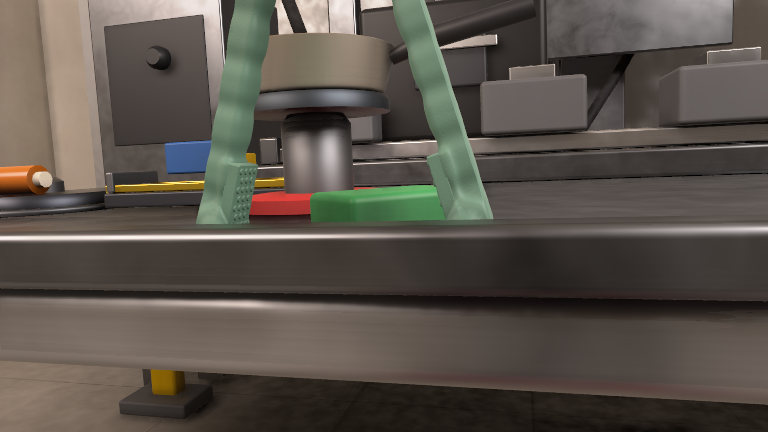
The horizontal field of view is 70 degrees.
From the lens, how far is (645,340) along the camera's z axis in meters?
0.183

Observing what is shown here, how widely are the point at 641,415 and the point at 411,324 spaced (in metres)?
1.806

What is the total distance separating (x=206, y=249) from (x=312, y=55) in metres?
0.301

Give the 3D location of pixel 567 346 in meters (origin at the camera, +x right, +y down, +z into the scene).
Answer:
(0.064, 0.045, 0.190)

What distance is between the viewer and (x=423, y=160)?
1.002 m

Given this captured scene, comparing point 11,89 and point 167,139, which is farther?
point 11,89

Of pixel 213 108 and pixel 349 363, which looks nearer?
pixel 349 363

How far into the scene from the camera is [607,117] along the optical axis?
5.346 ft

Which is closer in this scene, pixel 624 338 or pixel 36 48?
pixel 624 338

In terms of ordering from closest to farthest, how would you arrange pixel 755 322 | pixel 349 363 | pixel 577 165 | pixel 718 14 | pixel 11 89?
pixel 755 322 < pixel 349 363 < pixel 577 165 < pixel 718 14 < pixel 11 89

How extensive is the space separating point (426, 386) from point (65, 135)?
2363 millimetres

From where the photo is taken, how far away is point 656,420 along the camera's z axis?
1.680m

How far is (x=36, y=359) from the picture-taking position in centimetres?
25.1

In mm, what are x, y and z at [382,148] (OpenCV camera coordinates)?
(-3, -132, 1070)

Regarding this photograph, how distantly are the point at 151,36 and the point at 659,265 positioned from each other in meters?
1.524

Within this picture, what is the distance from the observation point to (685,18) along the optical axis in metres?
1.394

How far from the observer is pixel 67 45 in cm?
290.5

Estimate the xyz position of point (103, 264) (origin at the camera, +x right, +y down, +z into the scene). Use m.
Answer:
(-0.112, 0.019, 0.218)

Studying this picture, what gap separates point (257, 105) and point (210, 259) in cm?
30.8

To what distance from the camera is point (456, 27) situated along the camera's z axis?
496 mm

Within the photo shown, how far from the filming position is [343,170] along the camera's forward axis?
53.2 centimetres

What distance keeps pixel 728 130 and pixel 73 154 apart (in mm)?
3056

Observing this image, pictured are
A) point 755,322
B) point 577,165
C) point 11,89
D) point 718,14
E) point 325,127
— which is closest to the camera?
point 755,322
